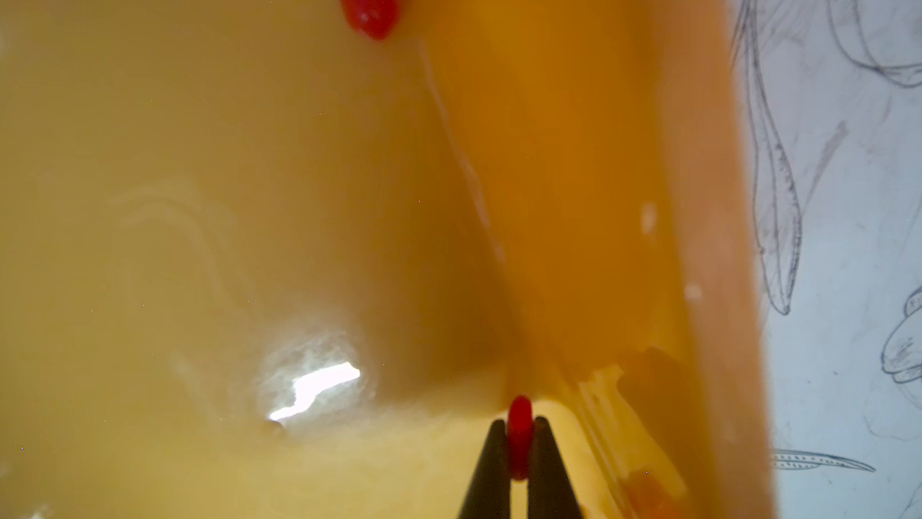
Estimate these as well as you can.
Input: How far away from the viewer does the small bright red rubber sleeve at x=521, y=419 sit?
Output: ~0.10m
